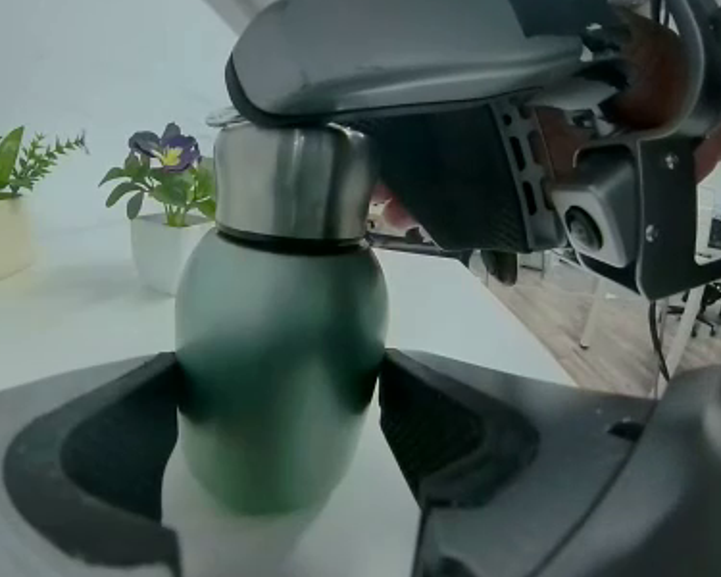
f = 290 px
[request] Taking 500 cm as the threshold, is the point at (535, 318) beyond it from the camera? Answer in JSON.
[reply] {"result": false}
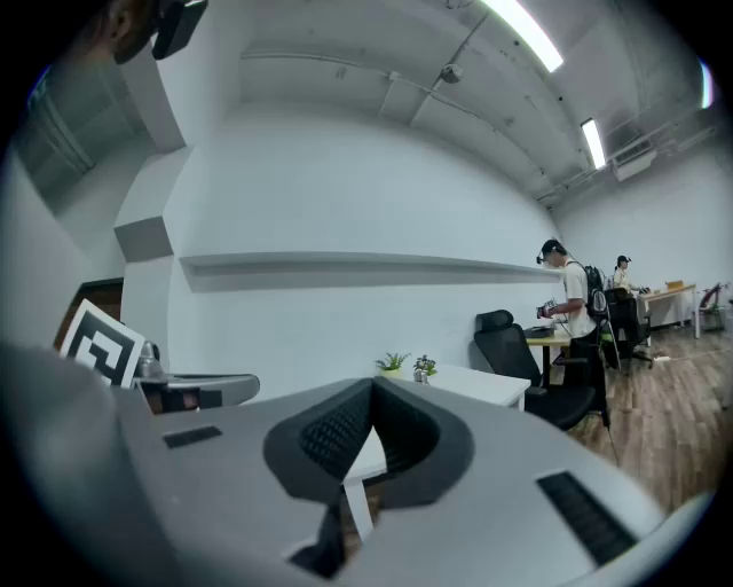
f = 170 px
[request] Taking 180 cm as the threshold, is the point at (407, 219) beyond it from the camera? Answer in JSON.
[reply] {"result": false}
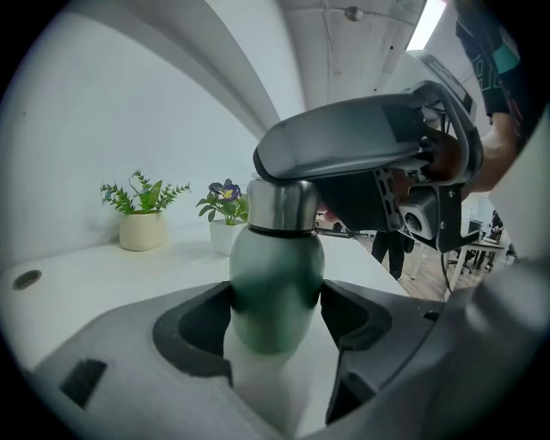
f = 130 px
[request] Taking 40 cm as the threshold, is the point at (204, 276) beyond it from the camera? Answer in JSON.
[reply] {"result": false}
